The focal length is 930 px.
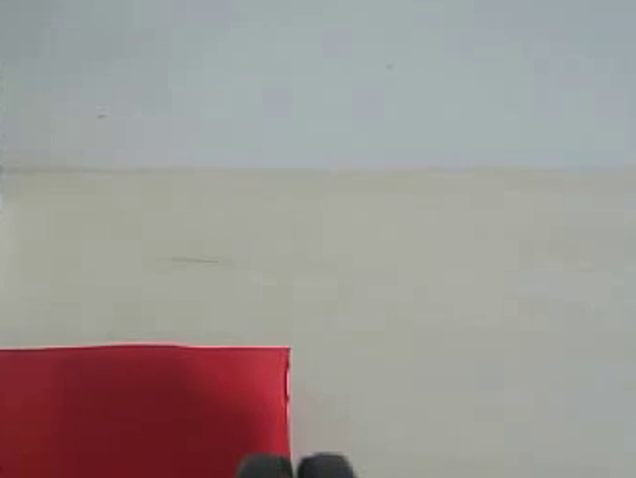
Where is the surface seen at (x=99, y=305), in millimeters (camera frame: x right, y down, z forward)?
(-127, 38, 534)

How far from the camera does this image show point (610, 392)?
18.59 inches

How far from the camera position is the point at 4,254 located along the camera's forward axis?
1.920 feet

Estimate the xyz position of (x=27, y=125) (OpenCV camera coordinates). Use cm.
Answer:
(-21.7, -8.4, 69.1)

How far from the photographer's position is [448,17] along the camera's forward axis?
65.9 cm

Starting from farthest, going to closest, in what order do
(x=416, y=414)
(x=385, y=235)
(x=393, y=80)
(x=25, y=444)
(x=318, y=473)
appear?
(x=393, y=80), (x=385, y=235), (x=416, y=414), (x=25, y=444), (x=318, y=473)

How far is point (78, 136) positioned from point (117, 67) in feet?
0.211

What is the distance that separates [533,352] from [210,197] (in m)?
0.270

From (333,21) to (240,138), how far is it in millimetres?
111

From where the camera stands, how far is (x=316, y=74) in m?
0.677

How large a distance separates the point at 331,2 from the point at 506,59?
0.132m

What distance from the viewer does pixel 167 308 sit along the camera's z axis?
1.751 feet

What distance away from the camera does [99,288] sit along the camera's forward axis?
0.551 m

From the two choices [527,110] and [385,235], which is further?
[527,110]

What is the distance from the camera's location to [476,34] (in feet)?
2.183

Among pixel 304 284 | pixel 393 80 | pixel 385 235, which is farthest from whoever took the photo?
pixel 393 80

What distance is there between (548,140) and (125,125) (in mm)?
316

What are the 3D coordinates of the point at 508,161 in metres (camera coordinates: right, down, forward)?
(0.145, -0.059, 0.714)

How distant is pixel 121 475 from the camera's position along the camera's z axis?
39.1 centimetres

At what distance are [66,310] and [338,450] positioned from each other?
19.3 centimetres

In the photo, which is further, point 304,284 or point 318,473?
point 304,284

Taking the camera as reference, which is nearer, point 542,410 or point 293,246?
point 542,410

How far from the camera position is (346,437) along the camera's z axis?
0.436 m
